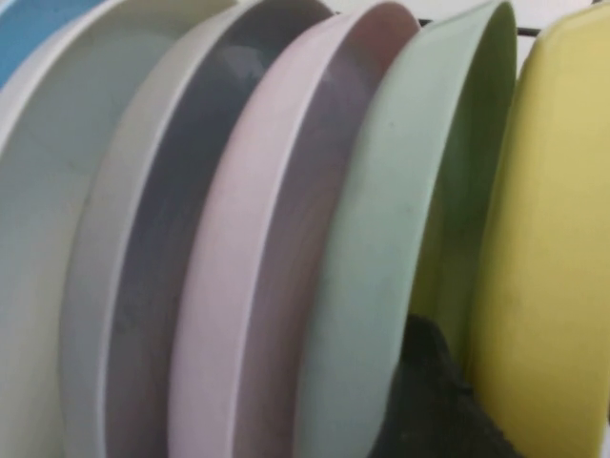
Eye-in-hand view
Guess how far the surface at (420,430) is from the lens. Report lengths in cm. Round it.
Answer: Around 7cm
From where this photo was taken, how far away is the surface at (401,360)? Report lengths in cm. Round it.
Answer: Around 9cm
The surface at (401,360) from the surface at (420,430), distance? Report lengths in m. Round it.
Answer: Around 0.02m
